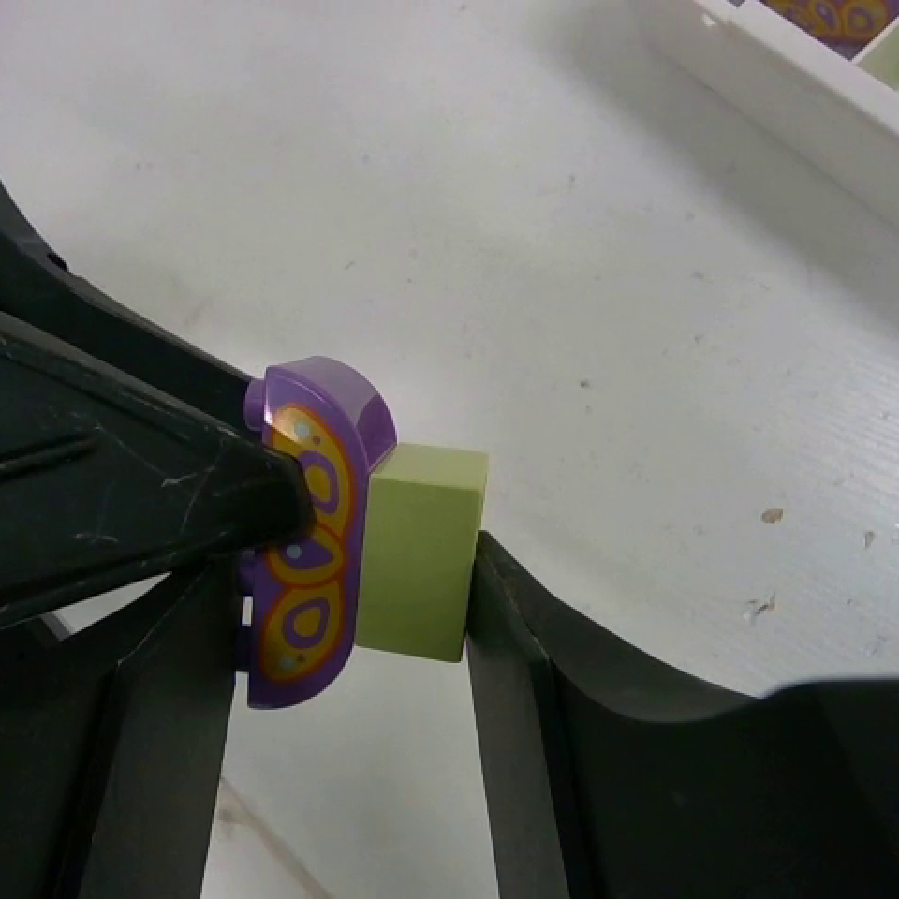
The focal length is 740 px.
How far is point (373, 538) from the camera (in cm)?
12.5
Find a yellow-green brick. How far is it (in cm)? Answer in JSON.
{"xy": [427, 487], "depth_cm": 12.2}
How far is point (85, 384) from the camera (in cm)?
11.8
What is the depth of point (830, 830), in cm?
3.3
